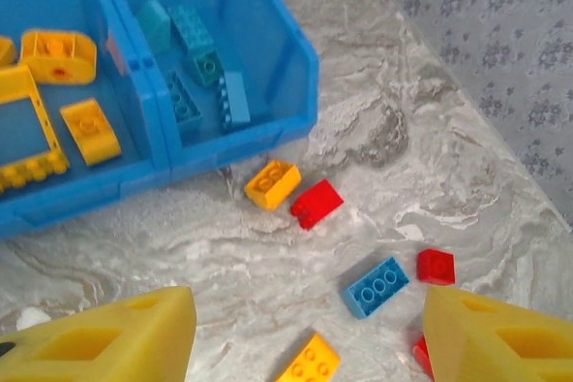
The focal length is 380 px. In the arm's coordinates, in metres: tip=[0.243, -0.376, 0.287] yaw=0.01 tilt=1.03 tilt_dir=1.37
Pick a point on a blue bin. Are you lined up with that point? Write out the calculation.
Blue bin: pixel (241, 137)
Spot straight below the gripper: (203, 367)
Gap right in the picture ~ 0.004 m
Gap up in the picture ~ 0.187 m
Picture right, in the arm's axes = (cos(yaw), sin(yaw)) = (cos(0.01), sin(0.01)) = (1.000, 0.010)
Picture up, in the arm's axes = (-sin(yaw), cos(yaw)) = (-0.010, 1.000)
Move = gap right * picture right + gap up * picture up = 0.004 * (1.000, 0.010) + 0.187 * (-0.010, 1.000) = (0.002, 0.187) m
Target = tip + move = (0.243, -0.376) + (0.002, 0.187) = (0.245, -0.189) m
Length of the move = sqrt(0.002**2 + 0.187**2) = 0.187 m
Lined up (within 0.02 m)? 0.187 >= 0.02, so no
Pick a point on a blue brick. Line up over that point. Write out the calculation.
Blue brick: pixel (377, 286)
Spot straight below the gripper: (203, 367)
Gap right in the picture ~ 0.157 m
Gap up in the picture ~ 0.072 m
Picture right, in the arm's axes = (cos(yaw), sin(yaw)) = (cos(0.01), sin(0.01)) = (1.000, 0.010)
Picture up, in the arm's axes = (-sin(yaw), cos(yaw)) = (-0.010, 1.000)
Move = gap right * picture right + gap up * picture up = 0.157 * (1.000, 0.010) + 0.072 * (-0.010, 1.000) = (0.156, 0.074) m
Target = tip + move = (0.243, -0.376) + (0.156, 0.074) = (0.399, -0.302) m
Length of the move = sqrt(0.156**2 + 0.074**2) = 0.173 m
Lined up already (within 0.02 m)? 0.173 >= 0.02, so no
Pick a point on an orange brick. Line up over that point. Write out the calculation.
Orange brick: pixel (305, 367)
Spot straight below the gripper: (203, 367)
Gap right in the picture ~ 0.082 m
Gap up in the picture ~ 0.000 m
Picture right, in the arm's axes = (cos(yaw), sin(yaw)) = (cos(0.01), sin(0.01)) = (1.000, 0.010)
Picture up, in the arm's axes = (-sin(yaw), cos(yaw)) = (-0.010, 1.000)
Move = gap right * picture right + gap up * picture up = 0.082 * (1.000, 0.010) + 0.000 * (-0.010, 1.000) = (0.082, 0.001) m
Target = tip + move = (0.243, -0.376) + (0.082, 0.001) = (0.325, -0.375) m
Length of the move = sqrt(0.082**2 + 0.001**2) = 0.082 m
Lined up already (within 0.02 m)? 0.082 >= 0.02, so no
